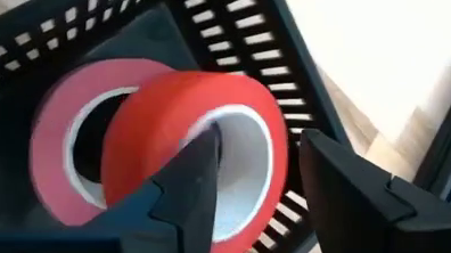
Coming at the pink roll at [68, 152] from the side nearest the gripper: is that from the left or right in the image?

right

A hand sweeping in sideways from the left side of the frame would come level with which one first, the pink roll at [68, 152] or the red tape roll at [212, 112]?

the pink roll

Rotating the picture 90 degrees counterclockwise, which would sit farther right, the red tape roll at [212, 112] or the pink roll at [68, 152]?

the pink roll

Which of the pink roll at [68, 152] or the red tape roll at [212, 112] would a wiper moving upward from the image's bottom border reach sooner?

the pink roll

